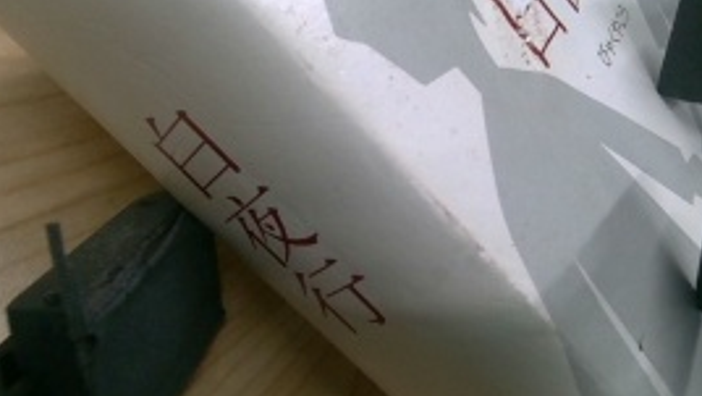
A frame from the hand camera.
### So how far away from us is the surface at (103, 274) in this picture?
around 6.6 centimeters

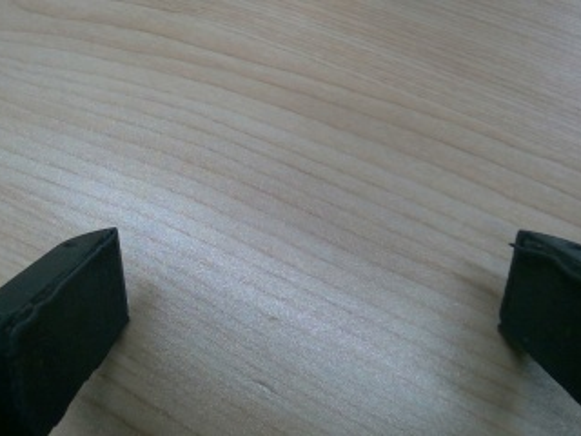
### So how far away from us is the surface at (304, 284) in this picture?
around 10.4 centimeters

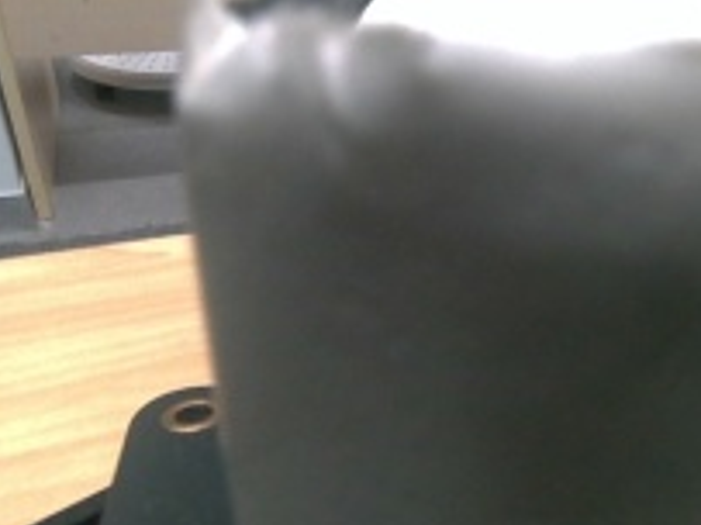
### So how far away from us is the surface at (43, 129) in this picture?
around 155.8 centimeters

